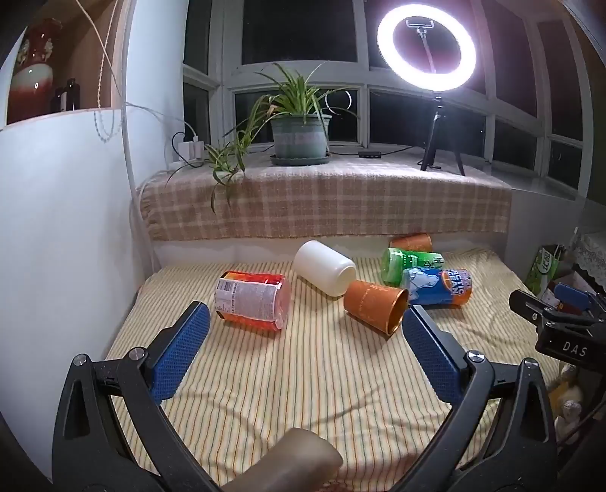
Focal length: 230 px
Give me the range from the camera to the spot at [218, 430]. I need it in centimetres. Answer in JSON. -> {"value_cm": 18.2}
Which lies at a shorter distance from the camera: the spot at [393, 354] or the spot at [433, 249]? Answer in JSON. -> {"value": "spot at [393, 354]"}
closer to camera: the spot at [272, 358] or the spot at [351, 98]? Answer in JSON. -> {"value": "spot at [272, 358]"}
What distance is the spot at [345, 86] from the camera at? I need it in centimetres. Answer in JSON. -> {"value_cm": 96.1}
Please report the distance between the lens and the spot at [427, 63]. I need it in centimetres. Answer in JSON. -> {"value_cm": 39.4}
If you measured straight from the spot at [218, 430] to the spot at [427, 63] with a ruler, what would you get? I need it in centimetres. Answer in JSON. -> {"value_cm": 79.8}
